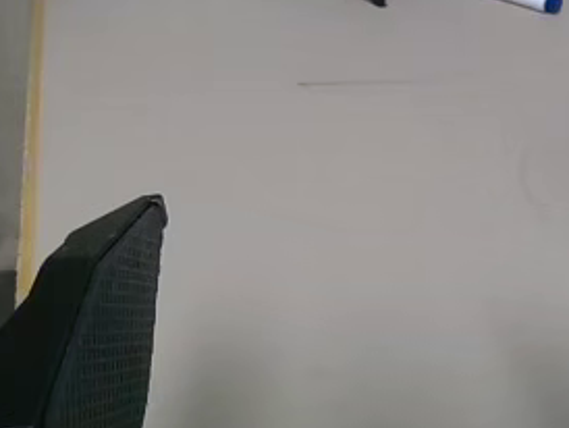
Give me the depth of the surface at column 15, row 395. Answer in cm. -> about 8.6 cm
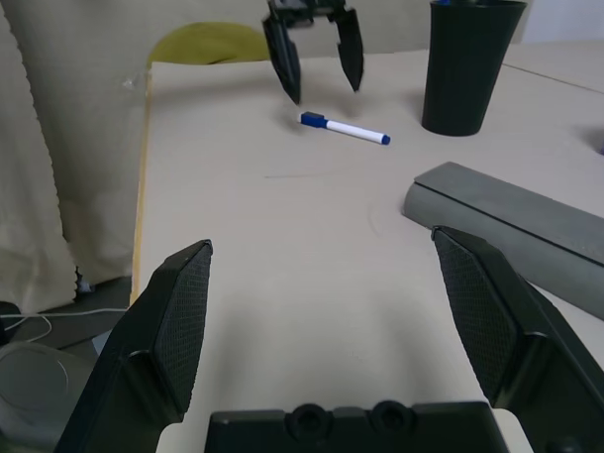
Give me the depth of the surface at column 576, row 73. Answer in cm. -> about 61.8 cm
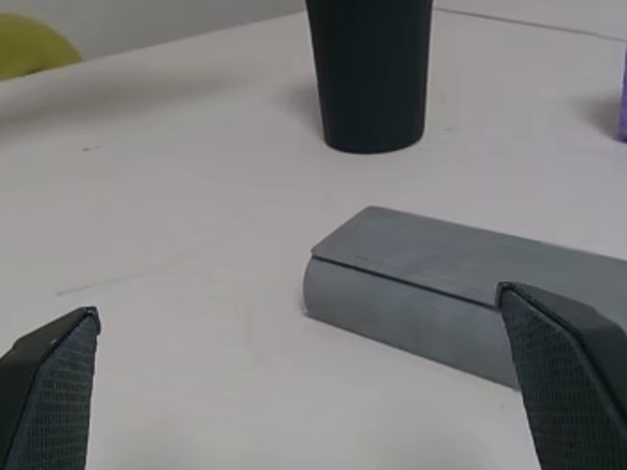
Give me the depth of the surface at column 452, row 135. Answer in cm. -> about 44.9 cm
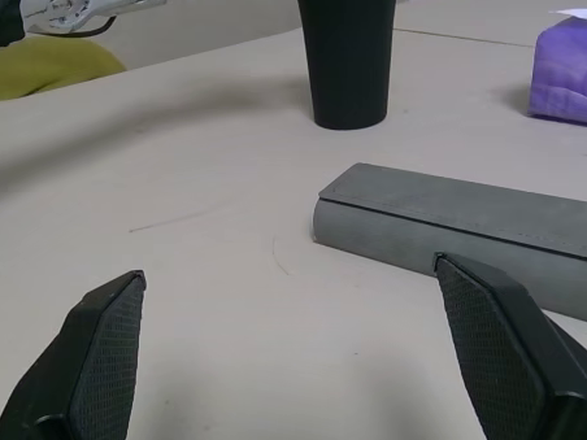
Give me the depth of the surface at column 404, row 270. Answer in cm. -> about 25.7 cm
